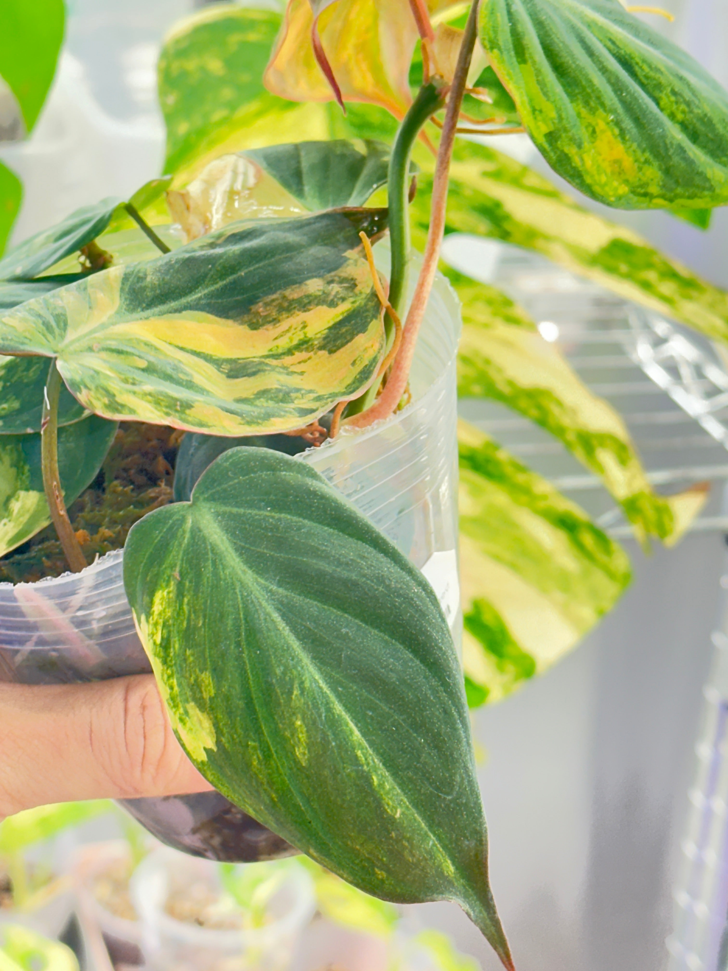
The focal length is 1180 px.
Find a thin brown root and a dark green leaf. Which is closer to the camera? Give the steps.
Thin brown root: pixel (384, 304), depth ≈ 21.7 cm
Dark green leaf: pixel (325, 170), depth ≈ 26.1 cm
Comparison: 21.7 < 26.1
Answer: thin brown root
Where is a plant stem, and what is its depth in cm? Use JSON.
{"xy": [402, 210], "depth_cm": 22.1}
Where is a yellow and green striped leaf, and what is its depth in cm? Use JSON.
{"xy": [315, 678], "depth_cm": 17.5}
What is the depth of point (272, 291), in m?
0.21
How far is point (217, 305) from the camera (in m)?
0.21
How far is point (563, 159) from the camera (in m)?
0.20
